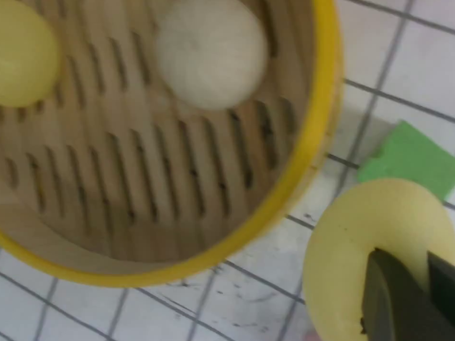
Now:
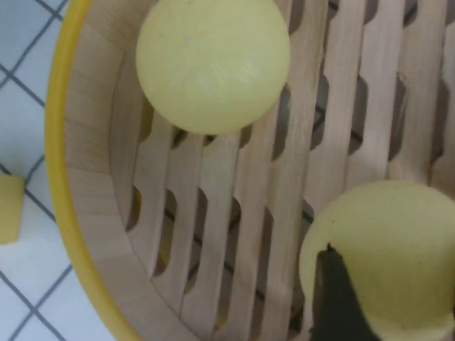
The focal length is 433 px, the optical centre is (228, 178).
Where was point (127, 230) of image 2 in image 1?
[13, 189]
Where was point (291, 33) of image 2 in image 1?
[65, 22]
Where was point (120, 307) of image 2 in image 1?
out of view
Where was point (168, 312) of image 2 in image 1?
[50, 229]
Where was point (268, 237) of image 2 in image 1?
[95, 162]
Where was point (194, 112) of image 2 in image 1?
[4, 97]
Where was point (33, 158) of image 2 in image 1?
out of view
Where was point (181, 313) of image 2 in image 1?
[60, 228]
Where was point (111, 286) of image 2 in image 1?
out of view
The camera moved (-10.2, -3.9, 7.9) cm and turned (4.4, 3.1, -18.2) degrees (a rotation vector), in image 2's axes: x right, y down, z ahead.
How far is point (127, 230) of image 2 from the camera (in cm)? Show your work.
Same point in image 1: (13, 189)
Lens distortion: small
Corrected for the turn = (13, 189) rotated by (-4.4, -3.1, 18.2) degrees = (-14, 149)
Parallax in x = -14 − 127 = -141 px
Pixels from centre = -14 − 228 = -242 px
Depth = (focal length × move right − pixels from centre × move ahead) / parallax = (433 × (-10.2) − (-242) × 7.9) / (-141) = (-4416.6 − (-1911.8)) / (-141) = -2504.8 / (-141) = 17.8 cm
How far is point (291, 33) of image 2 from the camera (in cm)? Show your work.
Same point in image 1: (65, 22)
Lens distortion: small
Corrected for the turn = (65, 22) rotated by (-4.4, -3.1, 18.2) degrees = (95, 10)
Parallax in x = 95 − 291 = -196 px
Pixels from centre = 95 − 228 = -133 px
Depth = (focal length × move right − pixels from centre × move ahead) / parallax = (433 × (-10.2) − (-133) × 7.9) / (-196) = (-4416.6 − (-1050.7)) / (-196) = -3365.9 / (-196) = 17.2 cm
